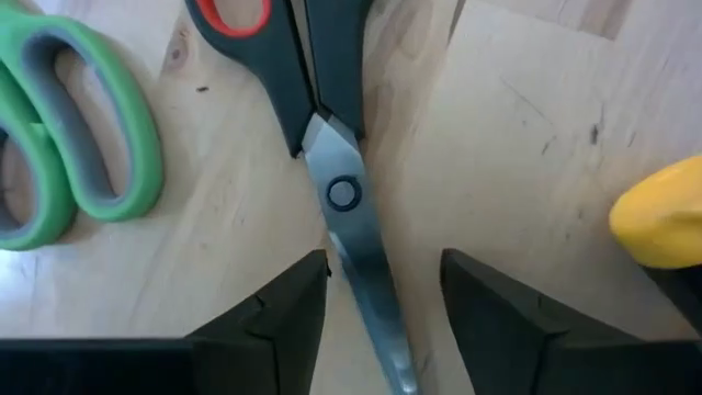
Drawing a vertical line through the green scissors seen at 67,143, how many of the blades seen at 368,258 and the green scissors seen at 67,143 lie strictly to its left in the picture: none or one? none
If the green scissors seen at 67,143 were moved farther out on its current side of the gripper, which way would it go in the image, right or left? left
